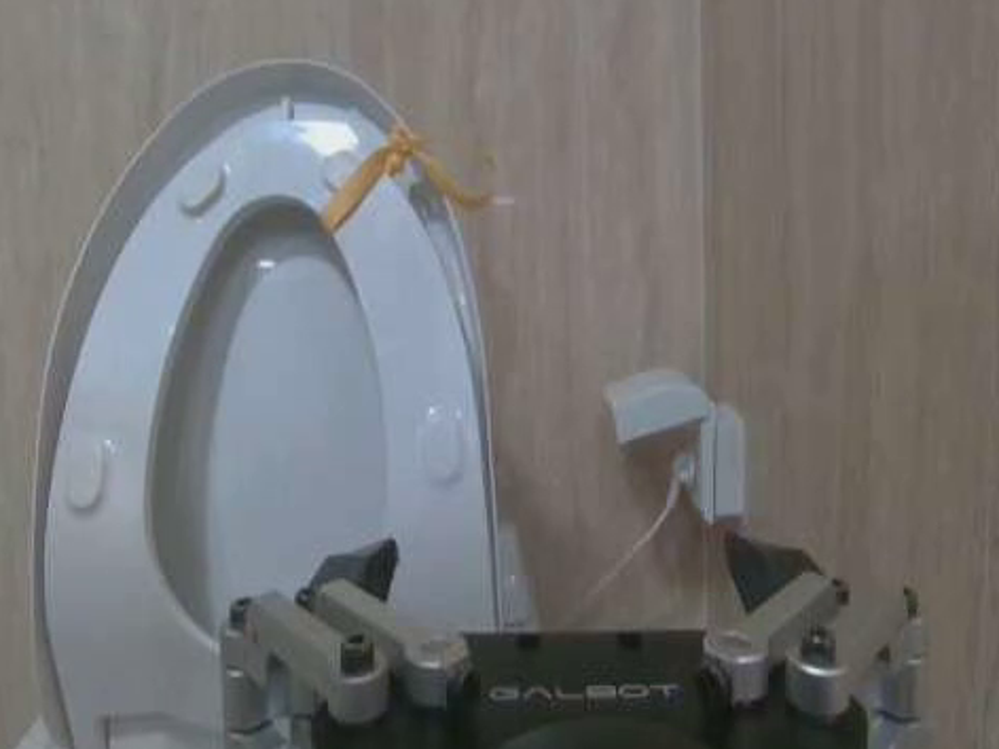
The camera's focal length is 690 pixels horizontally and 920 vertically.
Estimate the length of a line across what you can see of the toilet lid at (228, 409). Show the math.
Actual span ≈ 35.8 cm
Edges: (41, 423), (482, 391)
Span in pixels = √((482 - 41)² + (423 - 391)²) = 442 px
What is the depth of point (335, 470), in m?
0.627
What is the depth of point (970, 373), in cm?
42.2
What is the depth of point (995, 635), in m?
0.405
